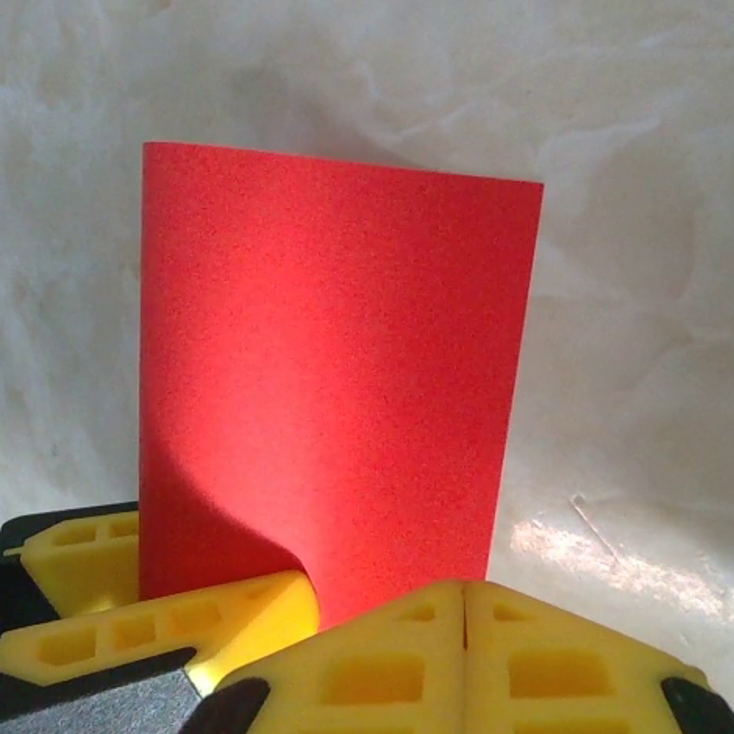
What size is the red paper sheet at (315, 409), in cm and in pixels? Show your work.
Physical size ≈ 8.8 cm
Edge pixels: (298, 564), (344, 162)
Size in pixels = √((344 − 298)² + (564 − 162)²) = 405 px
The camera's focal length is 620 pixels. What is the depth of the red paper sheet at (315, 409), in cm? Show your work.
Distance from the camera = focal length × physical size ÷ size in pixels = 620 × 8.8 ÷ 405 = 13.5 cm
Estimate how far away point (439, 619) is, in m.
0.077
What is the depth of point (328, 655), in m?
0.069
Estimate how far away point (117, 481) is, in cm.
22.6
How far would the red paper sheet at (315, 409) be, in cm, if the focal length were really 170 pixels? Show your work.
Distance from the camera = focal length × physical size ÷ size in pixels = 170 × 8.8 ÷ 405 = 3.7 cm
